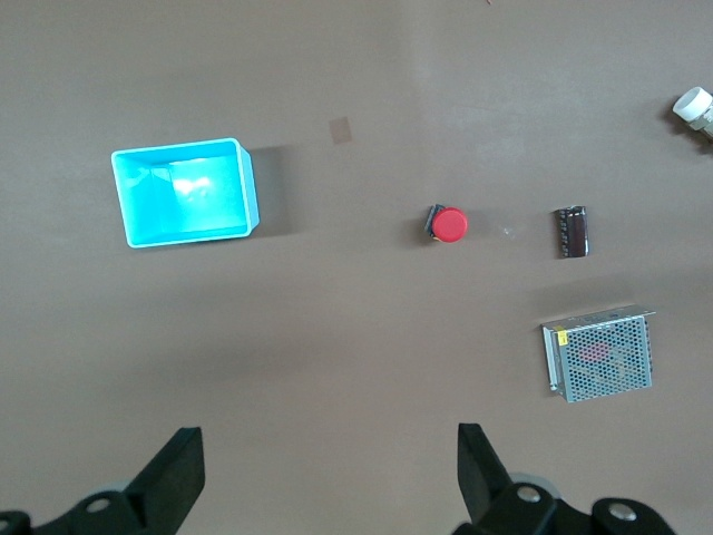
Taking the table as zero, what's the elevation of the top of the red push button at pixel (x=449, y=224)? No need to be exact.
About 3 inches
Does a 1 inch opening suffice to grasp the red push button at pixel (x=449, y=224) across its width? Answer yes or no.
No
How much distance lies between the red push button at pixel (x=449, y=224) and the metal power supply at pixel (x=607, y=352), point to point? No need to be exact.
About 11 inches
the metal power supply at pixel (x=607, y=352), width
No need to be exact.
About 5 inches
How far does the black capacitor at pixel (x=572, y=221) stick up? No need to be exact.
About 1 inch
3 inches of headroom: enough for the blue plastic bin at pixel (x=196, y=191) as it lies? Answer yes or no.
Yes
